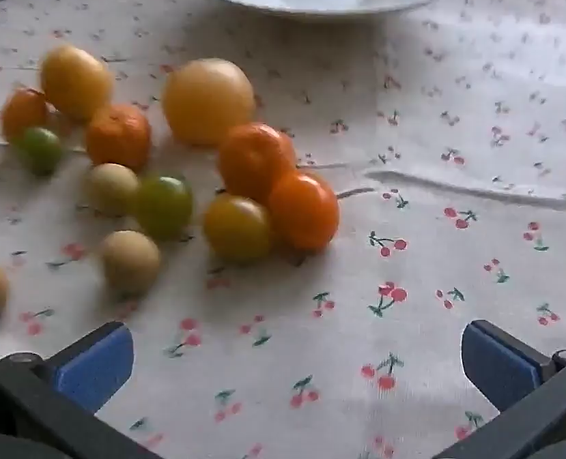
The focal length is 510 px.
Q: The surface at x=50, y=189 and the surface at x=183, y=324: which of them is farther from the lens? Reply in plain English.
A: The surface at x=50, y=189 is farther.
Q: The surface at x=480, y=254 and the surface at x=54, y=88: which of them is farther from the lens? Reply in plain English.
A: The surface at x=54, y=88 is farther.
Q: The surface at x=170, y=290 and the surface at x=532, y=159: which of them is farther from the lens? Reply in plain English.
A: The surface at x=532, y=159 is farther.
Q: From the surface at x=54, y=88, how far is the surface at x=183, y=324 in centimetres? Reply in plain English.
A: 17.2 cm
